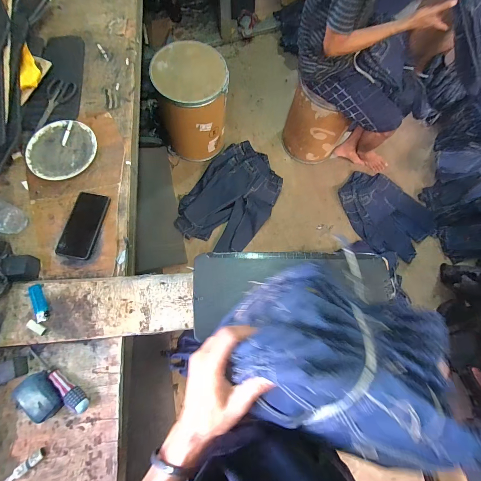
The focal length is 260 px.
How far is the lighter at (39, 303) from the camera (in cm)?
56.2
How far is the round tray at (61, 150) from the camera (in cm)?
67.5
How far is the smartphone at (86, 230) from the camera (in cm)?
63.1
